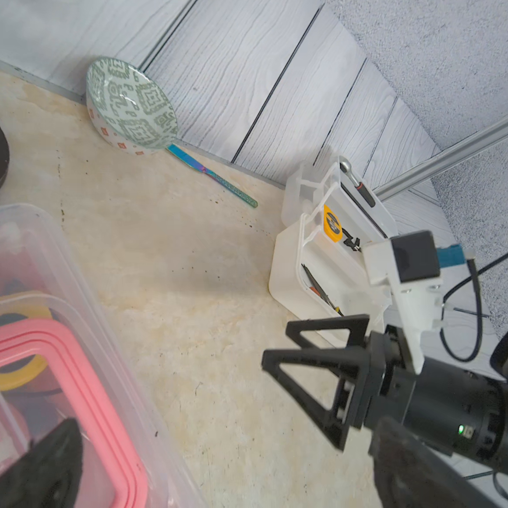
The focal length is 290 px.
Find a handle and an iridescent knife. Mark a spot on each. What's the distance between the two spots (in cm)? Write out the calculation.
Handle: at (231, 187), depth ≈ 52.2 cm
Iridescent knife: at (181, 153), depth ≈ 46.4 cm
Offset across the image ≈ 9.0 cm
Depth offset = 52.2 - 46.4 = 5.8 cm
Total distance = sqrt(offset across the image^2 + depth offset^2) = sqrt(9.0^2 + 5.8^2) = 10.7 cm
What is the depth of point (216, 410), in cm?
35.8
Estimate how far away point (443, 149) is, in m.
0.67
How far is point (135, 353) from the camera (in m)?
0.32
